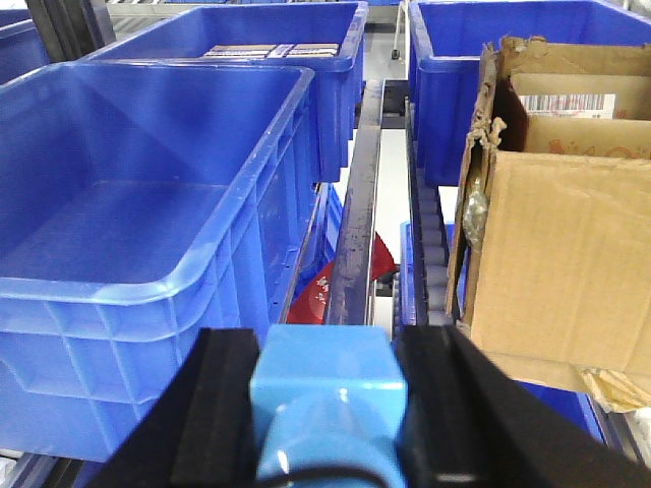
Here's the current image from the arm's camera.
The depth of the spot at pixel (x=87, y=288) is twenty-four centimetres.
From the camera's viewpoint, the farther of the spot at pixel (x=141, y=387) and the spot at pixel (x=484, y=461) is the spot at pixel (x=141, y=387).
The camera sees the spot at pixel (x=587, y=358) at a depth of thirty-five centimetres.
